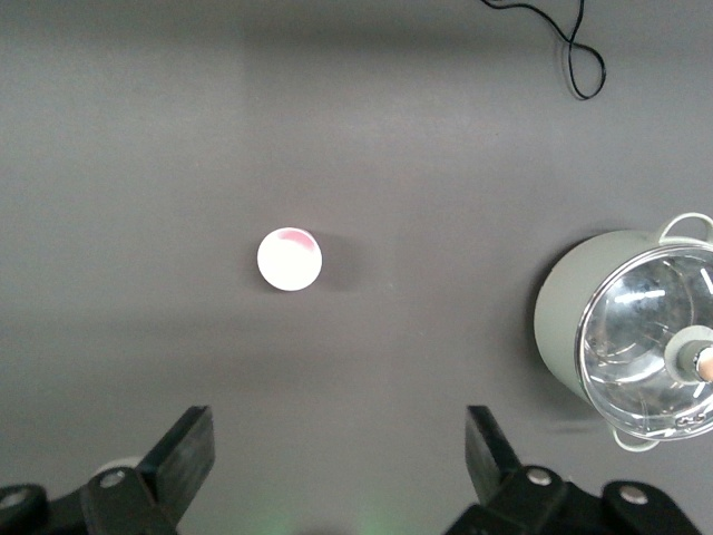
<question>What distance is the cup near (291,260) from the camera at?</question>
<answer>Roughly 53.3 centimeters.</answer>
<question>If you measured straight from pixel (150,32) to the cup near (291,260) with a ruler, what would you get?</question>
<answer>About 33.9 centimeters apart.</answer>
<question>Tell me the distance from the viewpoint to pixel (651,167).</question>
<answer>60.1 centimeters or so.</answer>
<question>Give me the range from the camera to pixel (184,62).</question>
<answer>It's about 54.8 centimeters away.</answer>
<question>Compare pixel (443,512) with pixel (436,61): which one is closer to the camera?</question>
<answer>Going with pixel (436,61).</answer>
